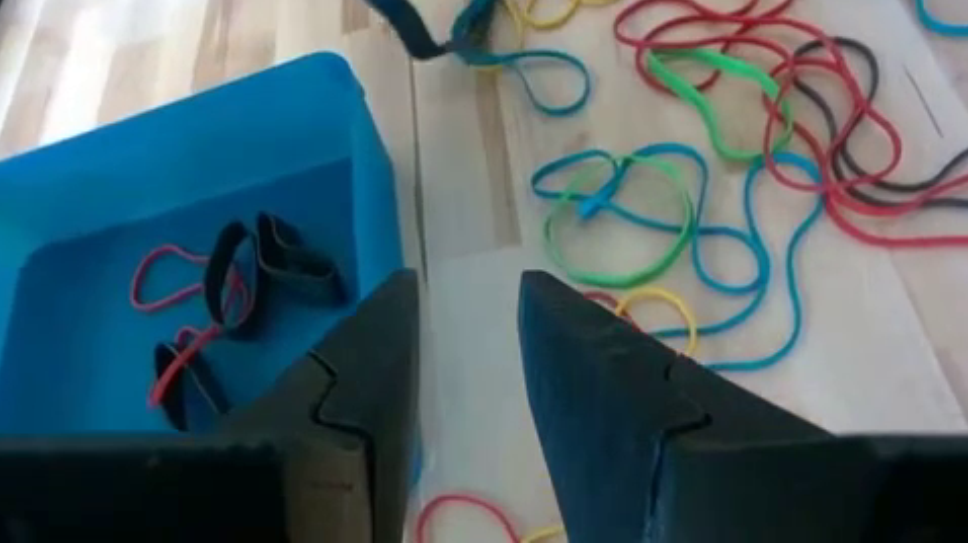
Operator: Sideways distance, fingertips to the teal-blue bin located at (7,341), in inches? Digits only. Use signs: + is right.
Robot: -9.2
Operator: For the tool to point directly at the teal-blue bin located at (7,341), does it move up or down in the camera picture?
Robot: down
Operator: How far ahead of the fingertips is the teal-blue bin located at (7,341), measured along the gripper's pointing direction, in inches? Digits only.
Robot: 8.2
